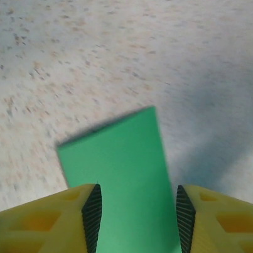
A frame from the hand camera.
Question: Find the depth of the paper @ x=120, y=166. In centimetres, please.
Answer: 20.1 cm

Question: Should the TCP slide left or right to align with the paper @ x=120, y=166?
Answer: left

